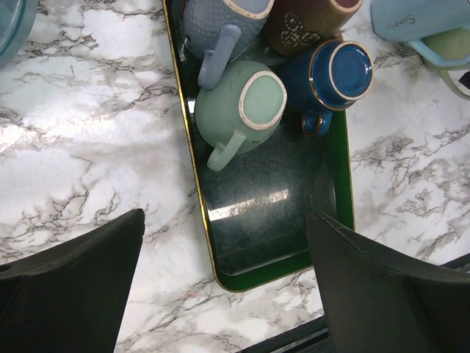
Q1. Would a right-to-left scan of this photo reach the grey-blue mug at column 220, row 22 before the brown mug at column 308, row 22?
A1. no

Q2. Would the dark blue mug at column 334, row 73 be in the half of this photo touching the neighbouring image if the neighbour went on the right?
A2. yes

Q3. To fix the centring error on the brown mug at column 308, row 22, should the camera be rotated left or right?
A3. right

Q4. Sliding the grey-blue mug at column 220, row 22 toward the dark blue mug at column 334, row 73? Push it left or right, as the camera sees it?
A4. right

